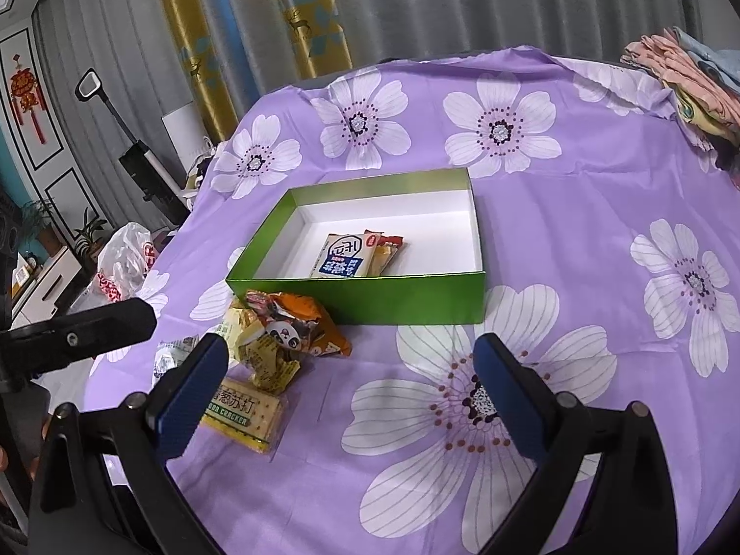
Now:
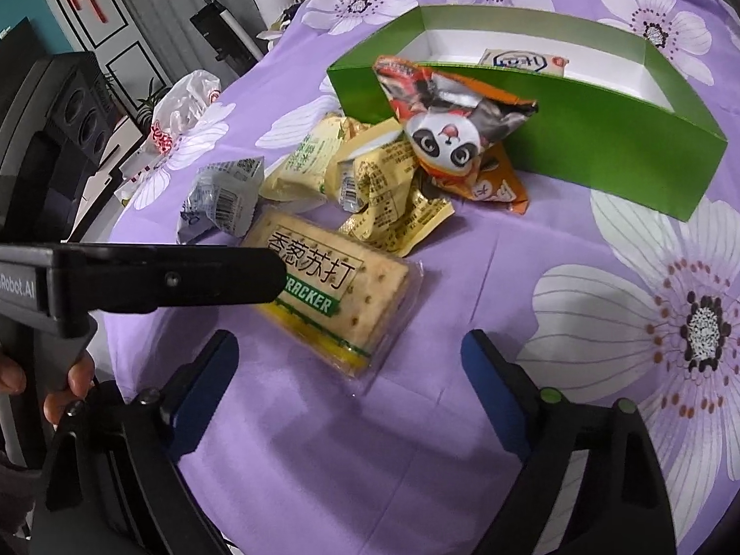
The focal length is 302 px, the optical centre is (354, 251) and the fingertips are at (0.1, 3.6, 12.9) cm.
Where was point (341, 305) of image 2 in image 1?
[251, 421]
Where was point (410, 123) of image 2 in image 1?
[267, 327]
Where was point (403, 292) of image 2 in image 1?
[280, 411]
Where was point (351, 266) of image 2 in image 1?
[253, 402]
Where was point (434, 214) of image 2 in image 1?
[292, 368]
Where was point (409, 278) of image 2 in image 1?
[281, 405]
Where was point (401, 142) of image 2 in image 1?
[268, 333]
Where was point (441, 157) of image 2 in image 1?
[284, 344]
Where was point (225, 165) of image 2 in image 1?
[176, 343]
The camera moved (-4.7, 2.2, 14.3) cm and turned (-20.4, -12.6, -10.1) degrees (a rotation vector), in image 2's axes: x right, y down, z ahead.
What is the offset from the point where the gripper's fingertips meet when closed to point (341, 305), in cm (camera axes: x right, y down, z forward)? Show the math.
Match in image 1: (251, 421)
Lens distortion: too large to triangulate
Estimated depth ≈ 13.0 cm
Right of the camera = (x − centre x) × depth ÷ focal length = (341 − 354) × 13.0 ÷ 302 = -0.6 cm
Down from the camera = (y − centre y) × depth ÷ focal length = (305 − 251) × 13.0 ÷ 302 = 2.3 cm
Offset = (right, down, depth) − fingertips = (-0.6, 2.3, 13.0) − (0.1, 3.6, 12.9) = (-0.7, -1.3, 0.1) cm
Is that point where the fingertips would close? maybe
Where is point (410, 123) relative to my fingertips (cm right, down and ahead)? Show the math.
Match in image 1: (267, 327)
Lens distortion: too large to triangulate
Estimated depth ≈ 12.7 cm
Right of the camera ≈ 2.6 cm
Down from the camera ≈ -5.8 cm
Offset = (right, down, depth) − fingertips = (2.6, -5.8, 12.7) − (0.1, 3.6, 12.9) = (2.5, -9.4, -0.2) cm
Is that point where the fingertips would close? no
